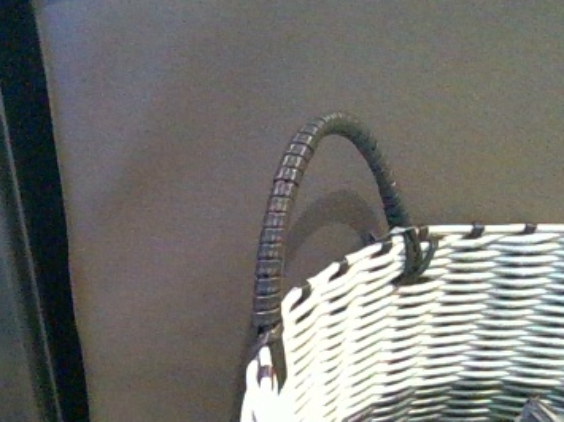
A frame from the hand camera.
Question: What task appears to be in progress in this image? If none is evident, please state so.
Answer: No task is clearly evident

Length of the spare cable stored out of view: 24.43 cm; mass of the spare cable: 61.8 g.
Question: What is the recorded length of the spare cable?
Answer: 24.43 cm

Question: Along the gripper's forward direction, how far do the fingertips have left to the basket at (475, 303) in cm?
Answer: ~25.5 cm

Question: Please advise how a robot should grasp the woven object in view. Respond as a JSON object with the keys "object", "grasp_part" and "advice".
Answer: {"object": "woven basket", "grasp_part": "dark arched handle", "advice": "Close the gripper around the handle, lift slowly and keep the basket level."}

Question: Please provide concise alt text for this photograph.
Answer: White woven basket with a dark handle

